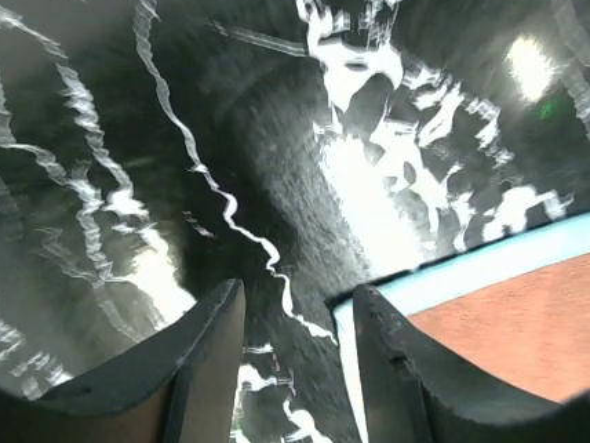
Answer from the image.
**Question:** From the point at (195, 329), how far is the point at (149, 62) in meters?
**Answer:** 0.108 m

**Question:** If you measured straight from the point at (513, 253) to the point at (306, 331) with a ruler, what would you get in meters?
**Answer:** 0.086 m

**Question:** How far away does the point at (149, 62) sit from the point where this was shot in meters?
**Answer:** 0.179 m

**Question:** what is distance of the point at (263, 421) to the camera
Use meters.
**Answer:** 0.210 m

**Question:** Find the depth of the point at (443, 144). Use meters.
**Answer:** 0.197 m

